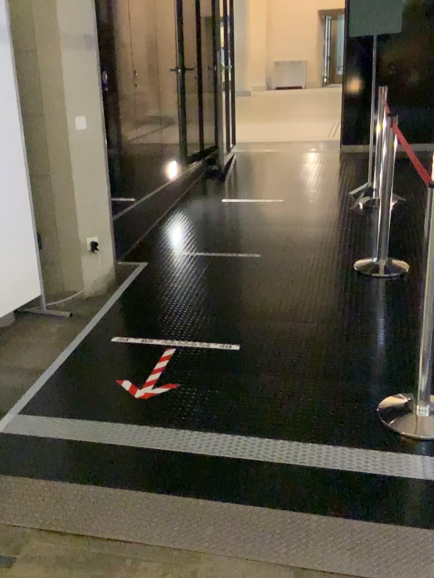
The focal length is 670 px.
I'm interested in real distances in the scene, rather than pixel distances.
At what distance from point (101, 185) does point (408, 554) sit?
3308mm

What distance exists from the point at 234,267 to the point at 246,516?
2.58 m

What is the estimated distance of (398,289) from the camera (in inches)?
167

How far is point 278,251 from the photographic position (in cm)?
499

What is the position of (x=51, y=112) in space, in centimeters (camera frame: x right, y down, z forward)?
(-107, -114, 431)

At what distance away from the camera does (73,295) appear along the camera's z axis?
469 cm

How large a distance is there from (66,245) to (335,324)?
6.41ft

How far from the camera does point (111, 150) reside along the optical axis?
4.83 metres

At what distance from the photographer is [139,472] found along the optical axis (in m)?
2.63

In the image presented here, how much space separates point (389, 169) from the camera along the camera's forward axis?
14.5ft

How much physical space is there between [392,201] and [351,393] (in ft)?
5.98

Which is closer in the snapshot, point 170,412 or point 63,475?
point 63,475

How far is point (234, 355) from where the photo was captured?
11.4 ft

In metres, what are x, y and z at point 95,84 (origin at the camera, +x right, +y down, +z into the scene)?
(-0.82, -1.39, 4.51)

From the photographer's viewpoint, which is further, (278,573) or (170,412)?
(170,412)

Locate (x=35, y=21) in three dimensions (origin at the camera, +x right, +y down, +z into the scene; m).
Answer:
(-1.13, -1.66, 4.11)

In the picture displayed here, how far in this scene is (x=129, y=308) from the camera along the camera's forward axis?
424 centimetres

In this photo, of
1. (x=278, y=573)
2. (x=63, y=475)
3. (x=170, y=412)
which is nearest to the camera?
(x=278, y=573)

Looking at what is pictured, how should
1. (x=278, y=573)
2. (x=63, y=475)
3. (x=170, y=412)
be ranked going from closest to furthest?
1. (x=278, y=573)
2. (x=63, y=475)
3. (x=170, y=412)

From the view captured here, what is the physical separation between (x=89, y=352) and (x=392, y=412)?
1.60 meters

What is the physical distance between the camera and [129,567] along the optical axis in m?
2.16

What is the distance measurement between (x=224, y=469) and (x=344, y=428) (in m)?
0.57
